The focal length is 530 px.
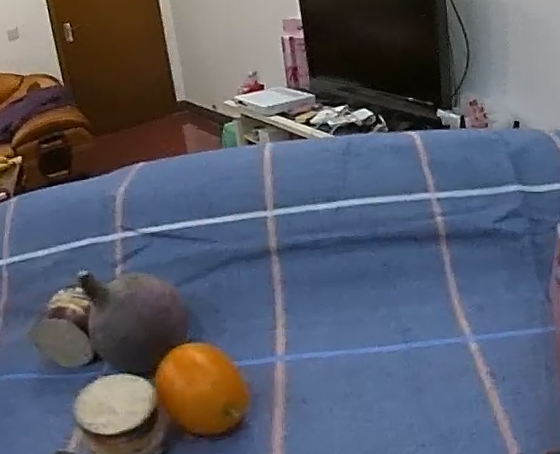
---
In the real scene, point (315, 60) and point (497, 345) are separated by 195.8 cm, point to point.
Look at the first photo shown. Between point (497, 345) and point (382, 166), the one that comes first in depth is point (497, 345).
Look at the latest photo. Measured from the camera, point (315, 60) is 203.8 cm away.
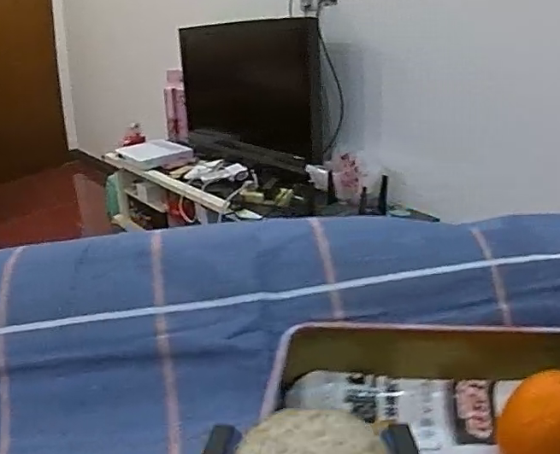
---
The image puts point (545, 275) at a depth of 26.8 cm.
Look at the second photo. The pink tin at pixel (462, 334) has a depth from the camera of 21.6 cm.
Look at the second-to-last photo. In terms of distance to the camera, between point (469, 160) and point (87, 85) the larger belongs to point (87, 85).
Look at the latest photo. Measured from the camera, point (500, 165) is 120.6 cm away.
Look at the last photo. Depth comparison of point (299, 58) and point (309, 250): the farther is point (299, 58).
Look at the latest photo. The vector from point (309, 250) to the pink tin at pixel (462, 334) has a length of 9.6 cm.
